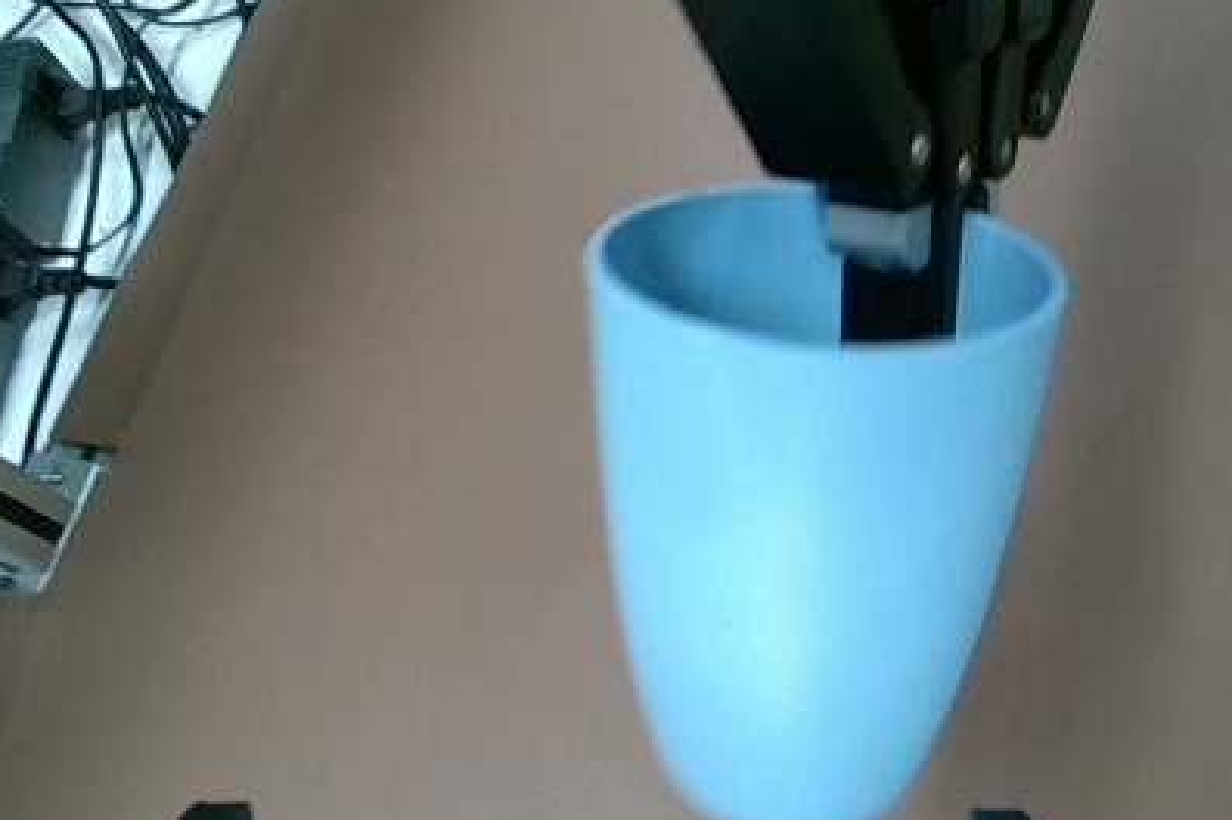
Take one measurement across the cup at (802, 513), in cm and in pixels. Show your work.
Physical size ≈ 9.2 cm
Edge pixels: (602, 480), (1003, 548)
Size in the image = √((1003 − 602)² + (548 − 480)²) = 407 px
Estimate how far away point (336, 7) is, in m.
0.718
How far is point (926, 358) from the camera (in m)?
0.237
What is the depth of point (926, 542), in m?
0.257
